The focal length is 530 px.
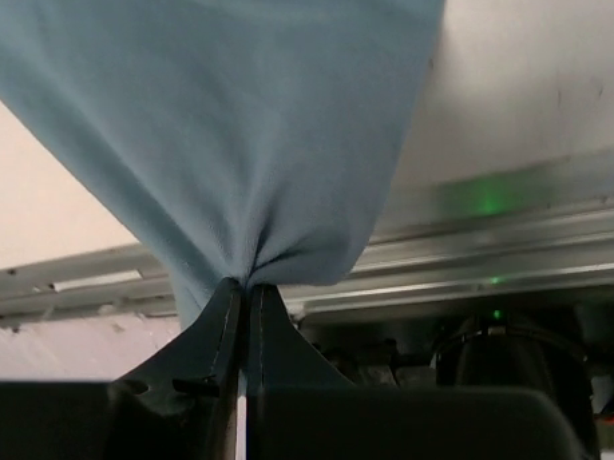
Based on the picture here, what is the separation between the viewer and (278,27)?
0.604 ft

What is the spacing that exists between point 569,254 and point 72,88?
0.715 ft

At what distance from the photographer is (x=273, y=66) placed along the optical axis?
0.624ft

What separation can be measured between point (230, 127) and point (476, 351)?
134 millimetres

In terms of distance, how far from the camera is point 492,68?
181 mm

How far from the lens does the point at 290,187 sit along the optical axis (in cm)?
17.5

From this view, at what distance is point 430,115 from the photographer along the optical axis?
19.6cm

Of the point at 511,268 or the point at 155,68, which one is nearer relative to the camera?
the point at 155,68

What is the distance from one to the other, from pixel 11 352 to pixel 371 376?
27.3 cm

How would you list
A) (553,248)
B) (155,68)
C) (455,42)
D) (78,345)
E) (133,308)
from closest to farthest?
(455,42) → (155,68) → (553,248) → (133,308) → (78,345)

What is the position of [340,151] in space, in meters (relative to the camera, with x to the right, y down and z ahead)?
(0.012, -0.028, 0.190)

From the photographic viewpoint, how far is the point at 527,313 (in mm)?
224

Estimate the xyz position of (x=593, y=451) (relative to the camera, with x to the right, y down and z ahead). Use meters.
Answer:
(0.099, 0.076, 0.185)

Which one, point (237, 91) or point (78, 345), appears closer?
point (237, 91)

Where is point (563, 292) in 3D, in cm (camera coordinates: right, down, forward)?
(10.6, 2.6, 22.3)

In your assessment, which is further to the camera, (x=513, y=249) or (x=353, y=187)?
(x=513, y=249)

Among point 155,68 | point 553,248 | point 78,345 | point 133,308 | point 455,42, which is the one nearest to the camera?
point 455,42

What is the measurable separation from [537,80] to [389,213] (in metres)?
0.078

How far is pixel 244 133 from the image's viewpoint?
0.198 m

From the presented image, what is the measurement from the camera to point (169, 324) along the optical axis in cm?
30.3

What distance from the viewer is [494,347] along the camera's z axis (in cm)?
21.6

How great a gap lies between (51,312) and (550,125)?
308 mm

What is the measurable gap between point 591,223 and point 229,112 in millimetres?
152
